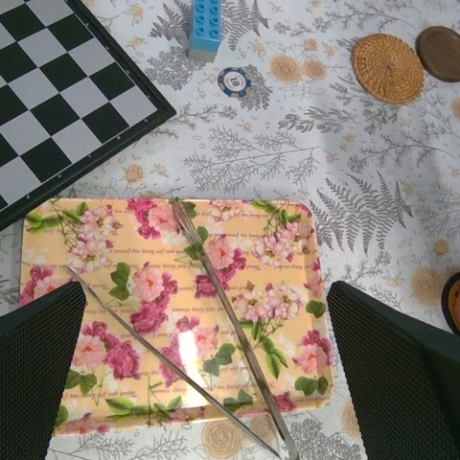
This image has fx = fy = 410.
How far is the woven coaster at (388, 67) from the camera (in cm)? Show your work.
Real size ~ 10.7 cm
Edges: (371, 34), (405, 103)
Apparent size = sqrt((405 - 371)**2 + (103 - 34)**2) = 77 px
Depth = focal length * real size / apparent size = 410 * 10.7 / 77 = 57.0 cm
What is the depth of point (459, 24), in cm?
60.7
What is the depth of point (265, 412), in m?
0.387
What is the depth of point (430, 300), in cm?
47.7
